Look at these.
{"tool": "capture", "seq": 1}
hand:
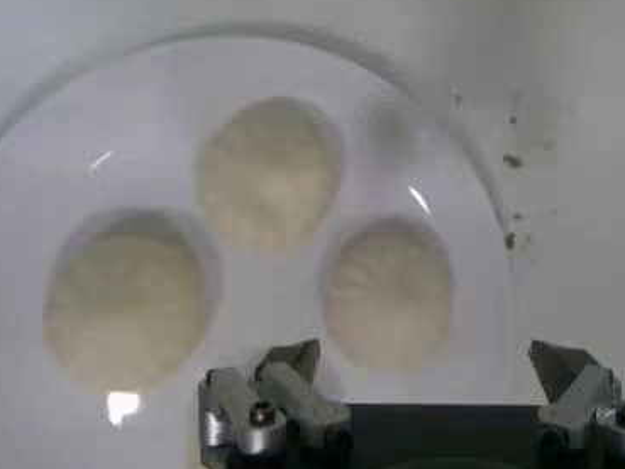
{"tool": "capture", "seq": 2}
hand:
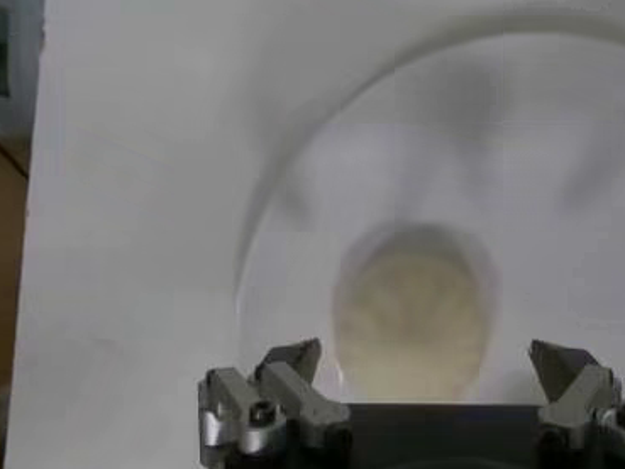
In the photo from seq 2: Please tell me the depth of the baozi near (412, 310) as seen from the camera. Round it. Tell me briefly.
The depth of the baozi near (412, 310) is 11 inches.
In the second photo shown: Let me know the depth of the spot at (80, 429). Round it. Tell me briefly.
In camera coordinates, the spot at (80, 429) has a depth of 13 inches.
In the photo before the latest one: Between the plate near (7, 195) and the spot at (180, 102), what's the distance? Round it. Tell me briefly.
Taking depth into account, the plate near (7, 195) and the spot at (180, 102) are 4 inches apart.
